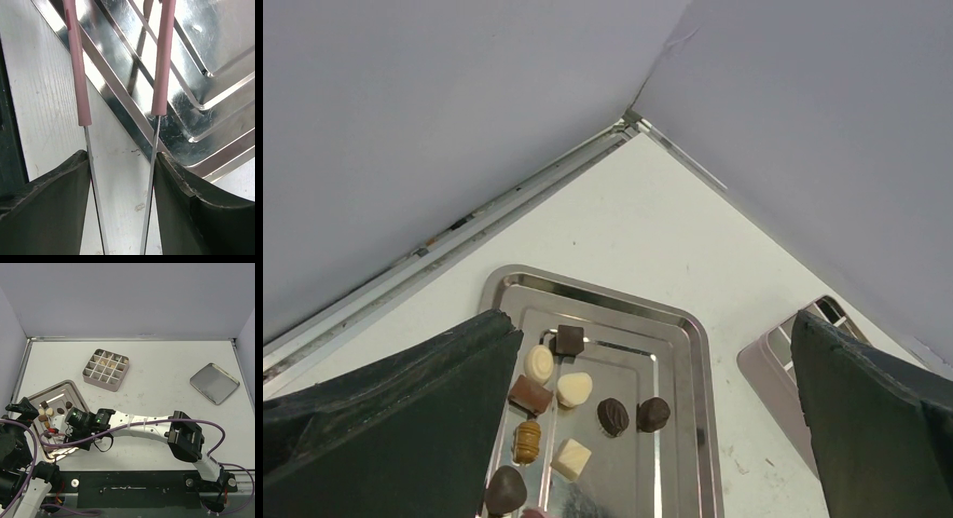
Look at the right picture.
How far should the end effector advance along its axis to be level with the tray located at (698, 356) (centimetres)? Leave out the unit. 17.8
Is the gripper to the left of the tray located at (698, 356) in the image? yes
